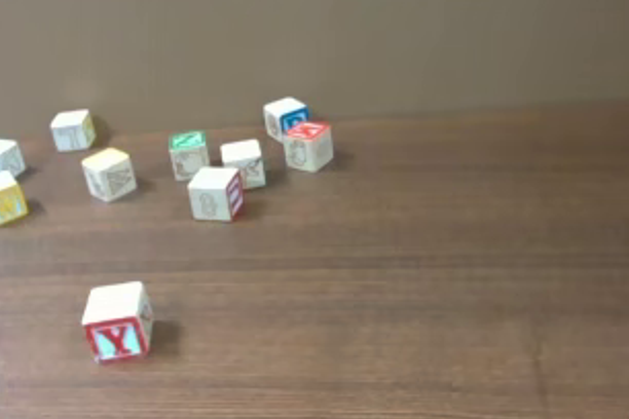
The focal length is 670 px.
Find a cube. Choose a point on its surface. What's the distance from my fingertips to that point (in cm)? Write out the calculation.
Where the fingertips would meet: pixel (313, 379), depth: about 9.5 cm
Cube: pixel (118, 313), depth: about 36.7 cm
Forward = object depth - fingertip depth = 36.7 - 9.5 = 27.2 cm
Right of the fingertips: about -10.8 cm
Down from the fingertips: about 6.3 cm
Straight-line distance = sqrt(forward^2 + right^2 + down^2) = sqrt(27.2^2 + (-10.8)^2 + 6.3^2) = 29.9 cm
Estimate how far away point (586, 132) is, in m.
0.563
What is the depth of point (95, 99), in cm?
66.0
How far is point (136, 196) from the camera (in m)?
0.549
